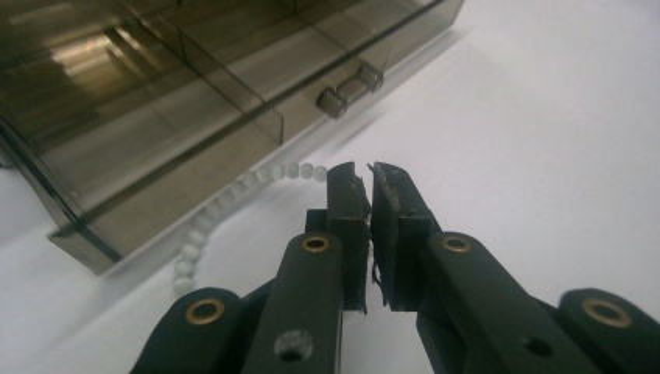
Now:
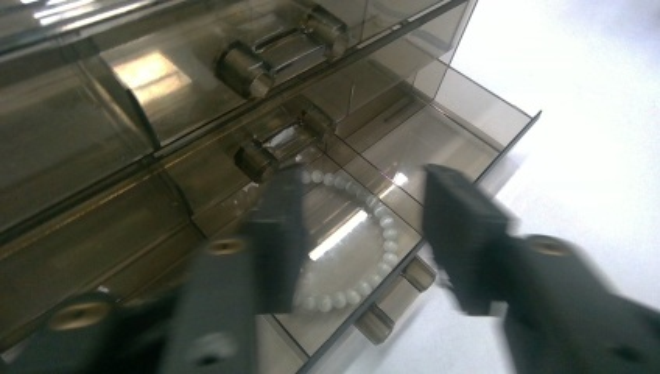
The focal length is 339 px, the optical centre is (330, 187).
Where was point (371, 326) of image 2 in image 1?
[328, 101]
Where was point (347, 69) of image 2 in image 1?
out of view
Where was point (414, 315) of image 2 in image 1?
[367, 123]
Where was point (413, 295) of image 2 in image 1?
[362, 89]
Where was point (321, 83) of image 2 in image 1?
out of view
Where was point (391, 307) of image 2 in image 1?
[345, 92]
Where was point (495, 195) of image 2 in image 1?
[439, 54]
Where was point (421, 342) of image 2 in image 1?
[371, 139]
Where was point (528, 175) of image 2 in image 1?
[468, 44]
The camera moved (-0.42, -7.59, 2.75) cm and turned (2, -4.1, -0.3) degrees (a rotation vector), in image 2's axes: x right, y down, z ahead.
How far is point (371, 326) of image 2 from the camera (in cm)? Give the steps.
Match in image 1: (328, 101)
Lens distortion: small
Without the rotation = (328, 101) rotated by (-2, 4.1, 0.3) degrees = (353, 113)
Parallax in y = 113 − 326 = -213 px
Pixels from centre = 113 − 187 = -74 px
Depth = (focal length × move down − pixels from centre × move ahead) ÷ parallax = (339 × (-7.59) − (-74) × 2.75) ÷ (-213) = (-2573.01 − (-203.5)) ÷ (-213) = -2369.51 ÷ (-213) = 11.1 cm
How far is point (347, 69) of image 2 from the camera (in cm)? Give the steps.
Match in image 1: out of view, so can't triangulate
Depth by eye ≈ 11.6 cm
